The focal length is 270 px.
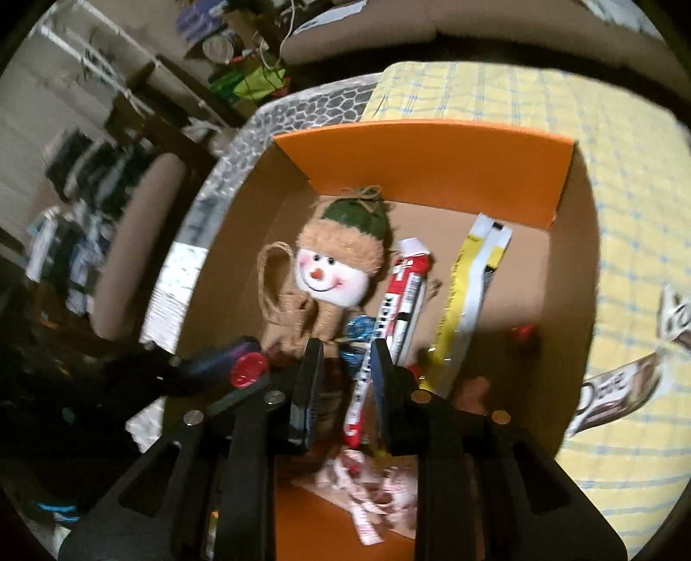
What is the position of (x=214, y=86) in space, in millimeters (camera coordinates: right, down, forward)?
(-818, -1236, 1229)

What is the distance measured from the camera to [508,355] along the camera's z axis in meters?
0.157

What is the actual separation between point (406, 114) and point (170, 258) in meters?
0.473

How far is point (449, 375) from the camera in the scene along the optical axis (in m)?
0.159

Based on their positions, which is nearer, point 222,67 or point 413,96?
point 413,96

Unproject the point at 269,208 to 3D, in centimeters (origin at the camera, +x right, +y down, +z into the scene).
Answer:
(-6.8, -6.6, 23.6)

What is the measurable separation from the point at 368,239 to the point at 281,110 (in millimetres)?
416

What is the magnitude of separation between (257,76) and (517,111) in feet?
4.169

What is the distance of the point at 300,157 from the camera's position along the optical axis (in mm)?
224

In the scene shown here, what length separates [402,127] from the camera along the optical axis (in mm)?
149

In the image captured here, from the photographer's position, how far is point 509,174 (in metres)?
0.141

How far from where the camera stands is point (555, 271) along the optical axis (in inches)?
5.48

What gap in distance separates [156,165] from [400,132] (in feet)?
3.259

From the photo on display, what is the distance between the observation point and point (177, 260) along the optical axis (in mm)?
420

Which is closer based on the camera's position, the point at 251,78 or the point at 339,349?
the point at 339,349

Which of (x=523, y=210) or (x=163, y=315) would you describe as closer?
(x=523, y=210)

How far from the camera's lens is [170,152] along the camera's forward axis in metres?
0.768
